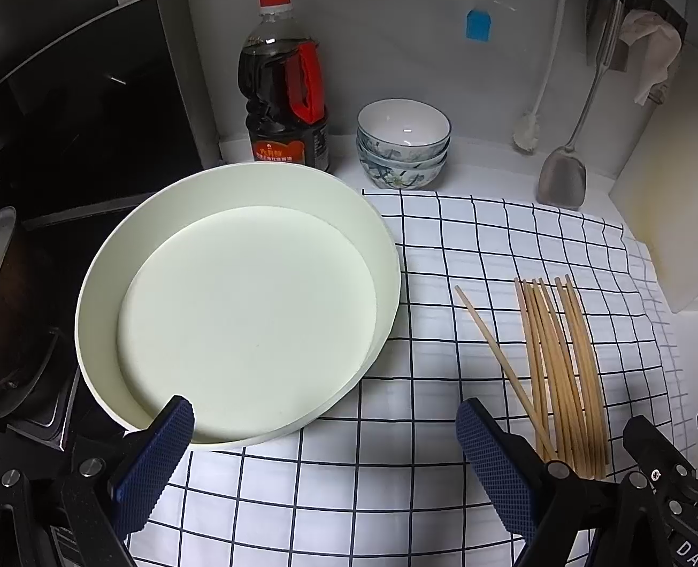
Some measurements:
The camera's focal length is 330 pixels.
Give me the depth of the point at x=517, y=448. The photo places the point at x=517, y=448 at a depth of 74 millimetres.
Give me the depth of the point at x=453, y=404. The photo places the point at x=453, y=404 at a depth of 269 millimetres.
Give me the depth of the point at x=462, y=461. The photo places the point at x=462, y=461 at a depth of 238 millimetres.
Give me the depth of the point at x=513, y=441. The photo places the point at x=513, y=441 at a depth of 78 millimetres.
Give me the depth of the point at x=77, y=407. The photo places the point at x=77, y=407 at a depth of 238 millimetres.
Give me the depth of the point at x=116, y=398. The photo places the point at x=116, y=398 at a depth of 202 millimetres.
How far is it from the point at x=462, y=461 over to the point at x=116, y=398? From the point at x=462, y=461 to the point at x=116, y=398 it is 292 millimetres.
